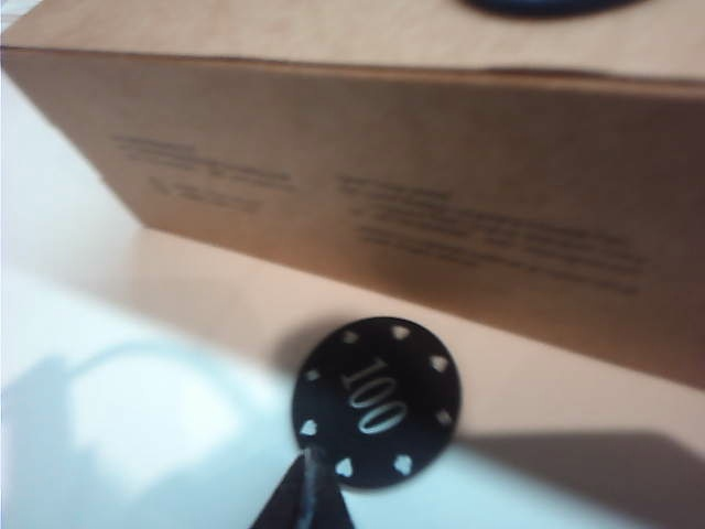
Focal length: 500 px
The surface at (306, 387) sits 11.6cm from the camera.
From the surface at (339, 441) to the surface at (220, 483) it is 2.9cm.
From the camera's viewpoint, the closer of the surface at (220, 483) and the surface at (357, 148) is the surface at (357, 148).
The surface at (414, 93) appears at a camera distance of 7.2cm.
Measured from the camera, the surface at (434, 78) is 6.9cm away.
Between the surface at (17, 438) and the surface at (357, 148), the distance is 12.2cm.
